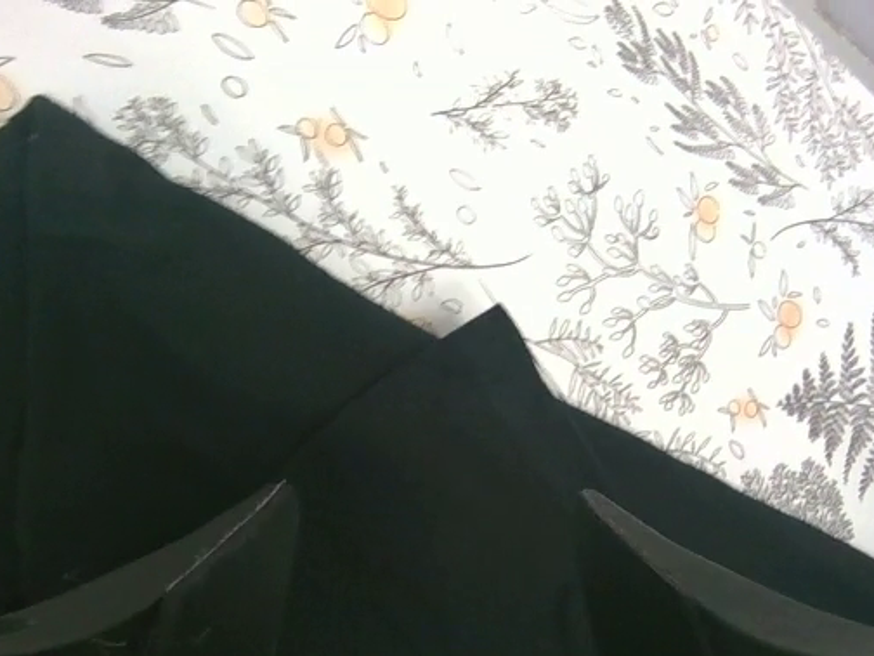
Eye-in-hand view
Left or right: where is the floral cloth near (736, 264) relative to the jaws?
Right
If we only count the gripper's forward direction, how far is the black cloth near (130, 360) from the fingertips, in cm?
4.4 centimetres
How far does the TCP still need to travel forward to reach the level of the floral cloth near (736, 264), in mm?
137 millimetres
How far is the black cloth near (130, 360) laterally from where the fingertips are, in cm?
Left by 7.9 centimetres
